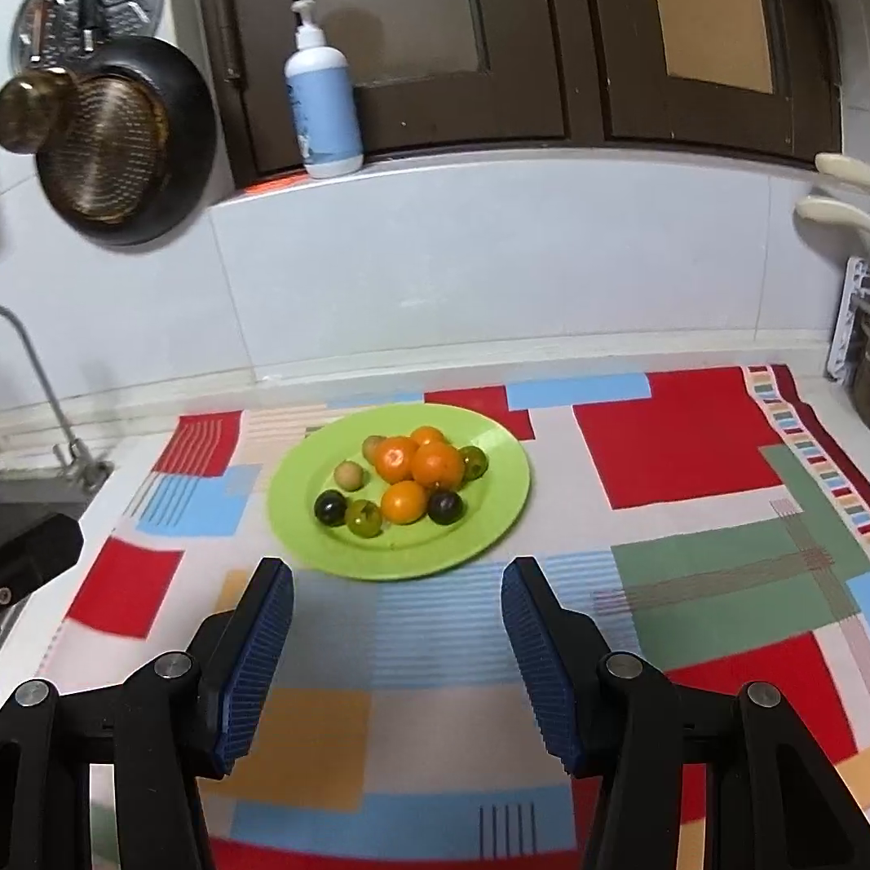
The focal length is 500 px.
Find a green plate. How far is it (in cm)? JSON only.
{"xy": [405, 551], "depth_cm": 35.2}
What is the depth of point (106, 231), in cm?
42.0
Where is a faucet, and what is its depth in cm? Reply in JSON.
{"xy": [79, 466], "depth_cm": 50.3}
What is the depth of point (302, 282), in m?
0.483
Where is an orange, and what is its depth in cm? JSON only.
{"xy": [437, 466], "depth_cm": 38.3}
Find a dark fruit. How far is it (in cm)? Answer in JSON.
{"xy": [329, 507], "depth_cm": 38.3}
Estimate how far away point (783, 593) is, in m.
0.264
